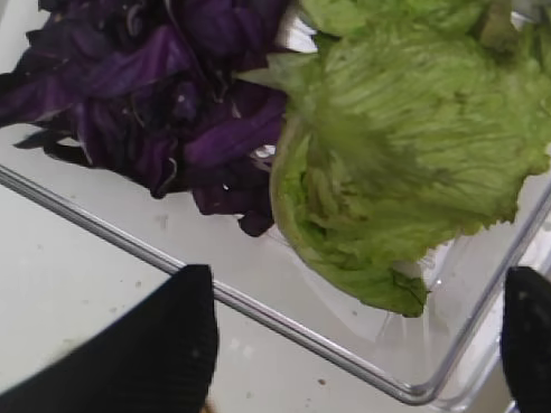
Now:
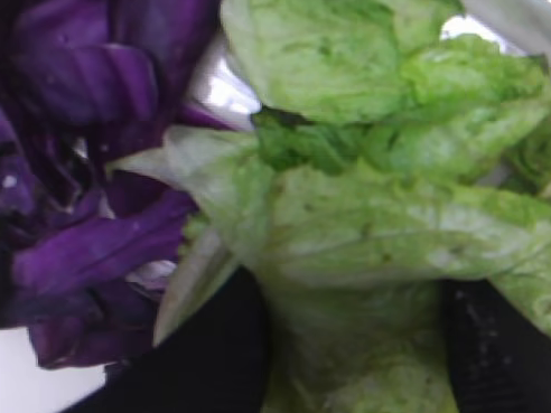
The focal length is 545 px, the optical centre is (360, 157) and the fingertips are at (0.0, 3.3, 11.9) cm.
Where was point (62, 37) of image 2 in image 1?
[208, 9]
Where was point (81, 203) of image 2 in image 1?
[221, 108]
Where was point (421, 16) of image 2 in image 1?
out of view
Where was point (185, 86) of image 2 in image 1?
[275, 33]
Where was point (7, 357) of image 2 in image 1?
[181, 210]
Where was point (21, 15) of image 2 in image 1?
out of view
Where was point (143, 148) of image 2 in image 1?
[255, 68]
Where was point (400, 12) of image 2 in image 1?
out of view
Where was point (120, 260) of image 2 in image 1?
[245, 144]
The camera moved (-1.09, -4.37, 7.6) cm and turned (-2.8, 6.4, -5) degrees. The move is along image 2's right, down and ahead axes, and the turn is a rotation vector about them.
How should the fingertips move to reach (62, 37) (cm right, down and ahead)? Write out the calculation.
Same point in image 1: (208, 9)
Lens distortion: small
Without the rotation = (208, 9) rotated by (2.8, -6.4, 5) degrees = (153, -42)
Shift in x = 153 - 62 = 91 px
Pixels from centre = 153 - 360 = -207 px
Depth = (focal length · move right - pixels from centre · move ahead) / shift = (545 · (-1.09) - (-207) · 7.6) / 91 = (-594.05 - (-1573.2)) / 91 = 979.15 / 91 = 10.8 cm
Right of the camera = (x - centre x) · depth / focal length = (62 - 360) · 10.8 / 545 = -5.9 cm
Down from the camera = (y - centre y) · depth / focal length = (37 - 157) · 10.8 / 545 = -2.4 cm
From the fingertips = (right, down, depth) - fingertips = (-5.9, -2.4, 10.8) - (0.0, 3.3, 11.9) = (-5.9, -5.7, -1.1) cm
Is that point where the fingertips would close? no
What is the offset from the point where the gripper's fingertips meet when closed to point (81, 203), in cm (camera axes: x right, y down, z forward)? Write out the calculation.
Same point in image 1: (221, 108)
Lens distortion: small
Without the rotation = (221, 108) rotated by (2.8, -6.4, 5) degrees = (159, 64)
Shift in y = 64 - 203 = -139 px
Pixels from centre = 64 - 157 = -93 px
Depth = (focal length · move down - pixels from centre · move ahead) / shift = (545 · (-4.37) - (-93) · 7.6) / (-139) = (-2381.65 - (-706.8)) / (-139) = -1674.85 / (-139) = 12.0 cm
Right of the camera = (x - centre x) · depth / focal length = (81 - 360) · 12.0 / 545 = -6.1 cm
Down from the camera = (y - centre y) · depth / focal length = (203 - 157) · 12.0 / 545 = 1.0 cm
From the fingertips = (right, down, depth) - fingertips = (-6.1, 1.0, 12.0) - (0.0, 3.3, 11.9) = (-6.1, -2.3, 0.1) cm
Is that point where the fingertips would close? no
